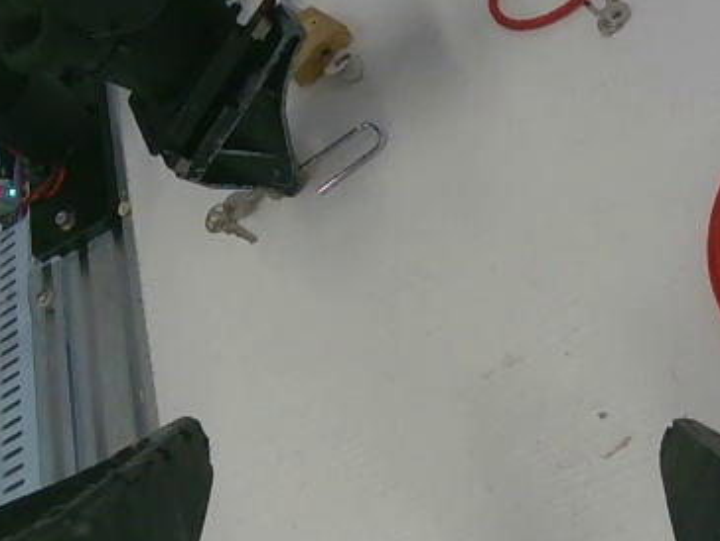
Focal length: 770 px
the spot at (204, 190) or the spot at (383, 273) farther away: The spot at (204, 190)
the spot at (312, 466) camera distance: 390 mm
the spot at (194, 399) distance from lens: 445 mm
